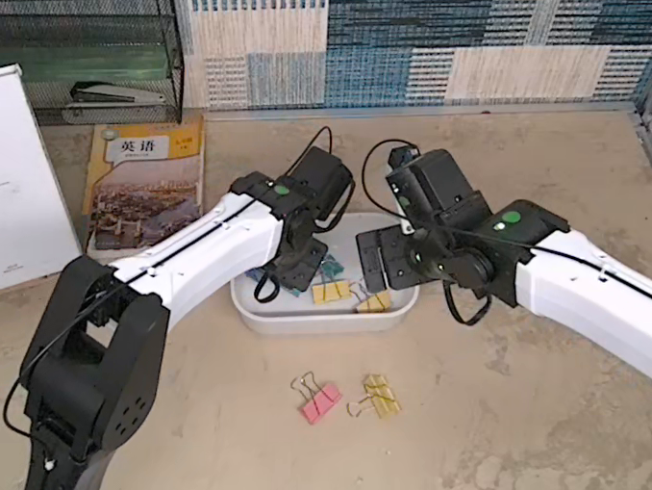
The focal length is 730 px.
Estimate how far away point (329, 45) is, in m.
1.18
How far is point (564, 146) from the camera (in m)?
1.18
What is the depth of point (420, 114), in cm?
127.3
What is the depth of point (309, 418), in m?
0.89
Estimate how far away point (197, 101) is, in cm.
124.6
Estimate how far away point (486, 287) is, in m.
0.61
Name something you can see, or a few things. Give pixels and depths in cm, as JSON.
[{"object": "black stapler", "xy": [89, 90], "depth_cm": 112.4}, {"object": "black mesh shelf rack", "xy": [101, 50], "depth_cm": 111.5}]
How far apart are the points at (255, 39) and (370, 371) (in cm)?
54.1
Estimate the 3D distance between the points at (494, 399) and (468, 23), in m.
0.57
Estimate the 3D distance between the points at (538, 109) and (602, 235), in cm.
28.0
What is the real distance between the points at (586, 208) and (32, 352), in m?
0.85
